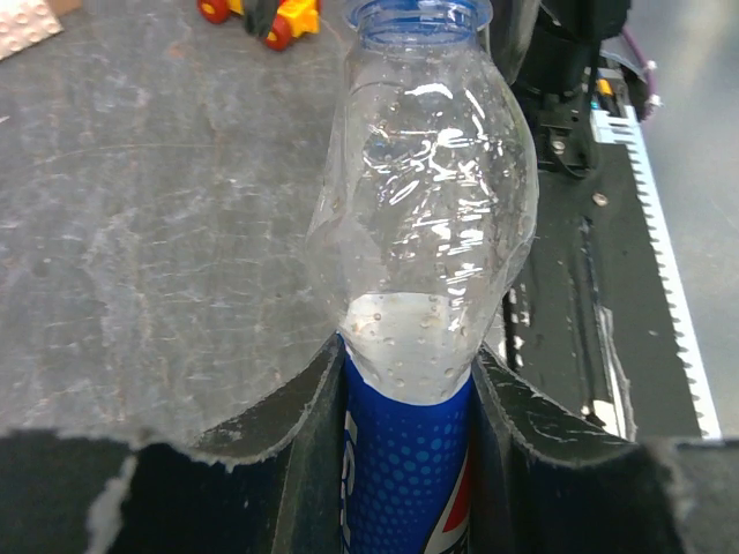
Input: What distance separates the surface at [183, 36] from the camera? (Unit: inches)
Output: 17.6 in
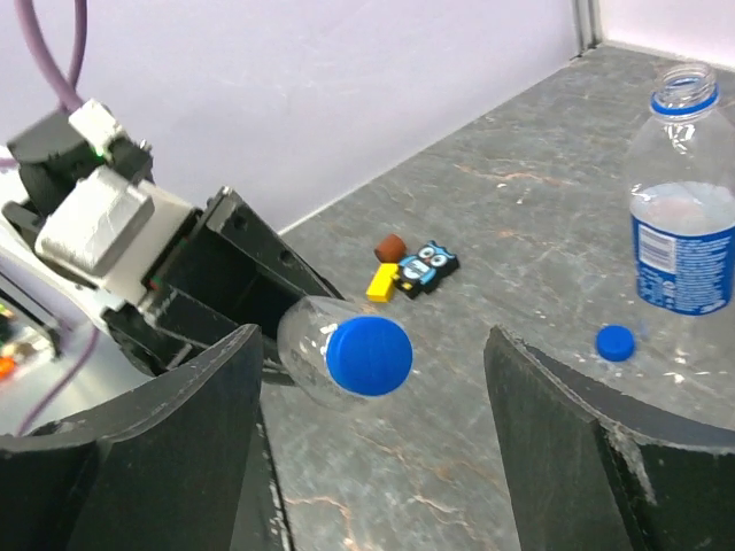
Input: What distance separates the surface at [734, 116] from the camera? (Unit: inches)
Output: 21.7 in
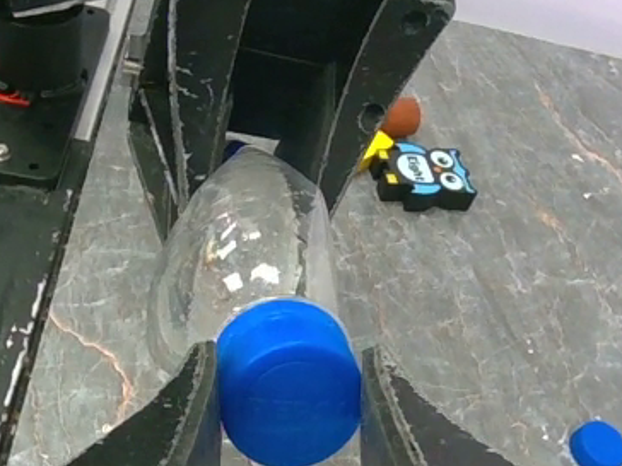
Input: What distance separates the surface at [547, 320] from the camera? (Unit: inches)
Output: 19.1 in
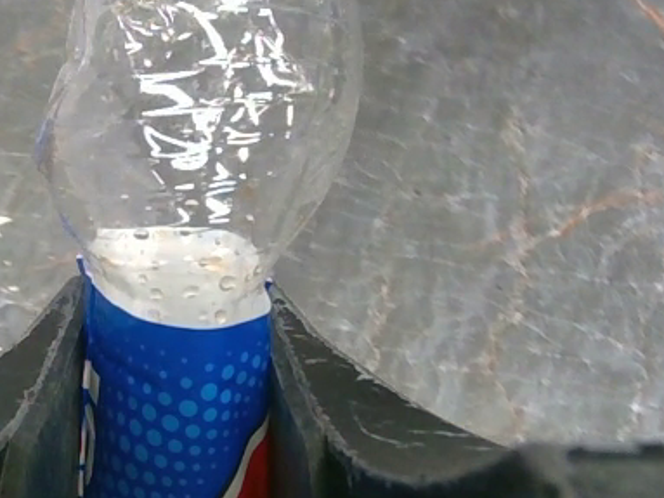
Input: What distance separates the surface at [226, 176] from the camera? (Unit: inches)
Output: 4.0 in
